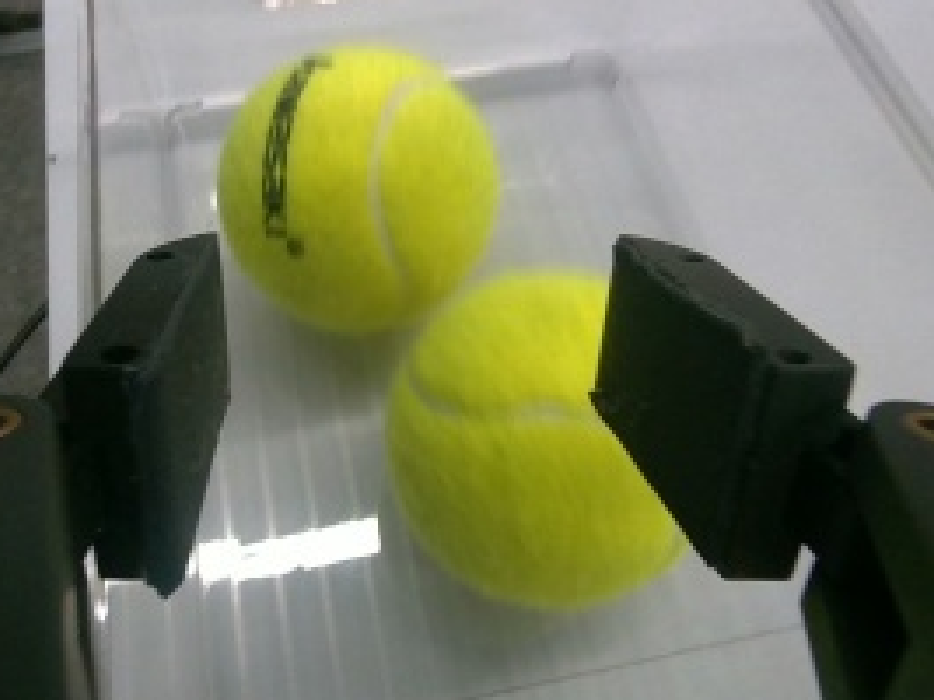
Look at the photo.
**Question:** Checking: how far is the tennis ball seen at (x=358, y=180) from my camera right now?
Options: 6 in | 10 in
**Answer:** 6 in

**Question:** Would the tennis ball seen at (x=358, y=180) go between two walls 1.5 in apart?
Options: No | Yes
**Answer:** No

